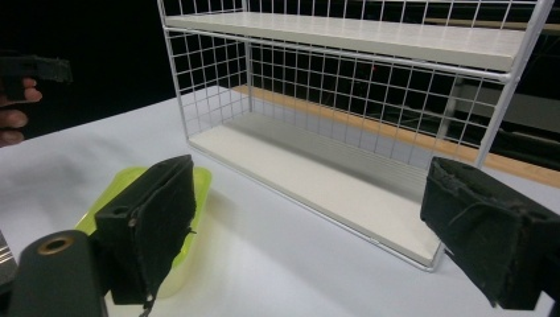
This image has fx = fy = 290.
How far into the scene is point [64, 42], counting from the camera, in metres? 0.775 metres
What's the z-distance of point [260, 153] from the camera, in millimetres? 441 millimetres
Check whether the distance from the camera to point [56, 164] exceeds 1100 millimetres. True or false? false
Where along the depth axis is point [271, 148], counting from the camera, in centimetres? 45.4 centimetres
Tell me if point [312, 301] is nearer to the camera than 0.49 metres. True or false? true
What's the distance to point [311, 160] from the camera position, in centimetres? 42.1 centimetres
